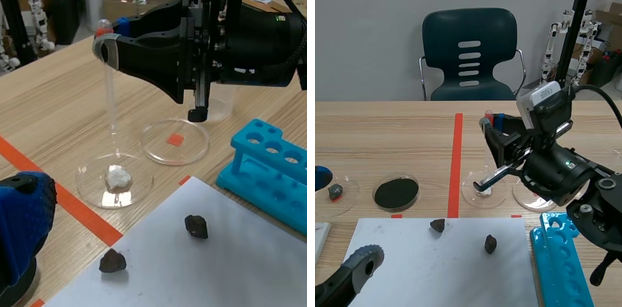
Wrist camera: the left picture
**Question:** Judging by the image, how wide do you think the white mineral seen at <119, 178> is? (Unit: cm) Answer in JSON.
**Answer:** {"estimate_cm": 3.1}

